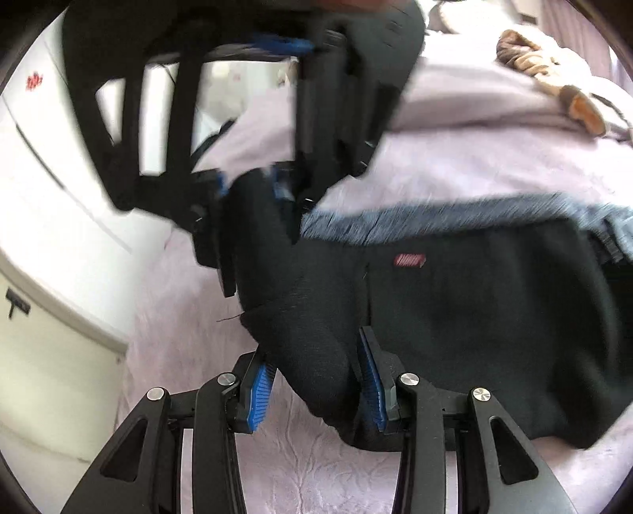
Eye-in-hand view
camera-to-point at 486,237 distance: 19 centimeters
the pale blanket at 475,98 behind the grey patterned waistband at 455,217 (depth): 5 centimeters
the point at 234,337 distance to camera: 25 centimeters
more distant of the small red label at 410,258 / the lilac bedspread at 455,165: The lilac bedspread
